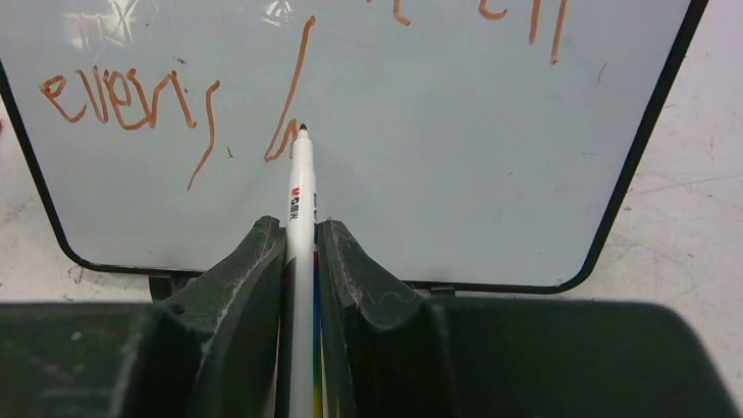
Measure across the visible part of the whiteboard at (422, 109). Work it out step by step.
Physical span ≈ 29.3 cm
Endpoints: (9, 109), (658, 109)
Apparent span = 658 − 9 = 649 px
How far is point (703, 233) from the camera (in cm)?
28.4
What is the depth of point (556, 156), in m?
0.197
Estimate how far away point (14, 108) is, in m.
0.213
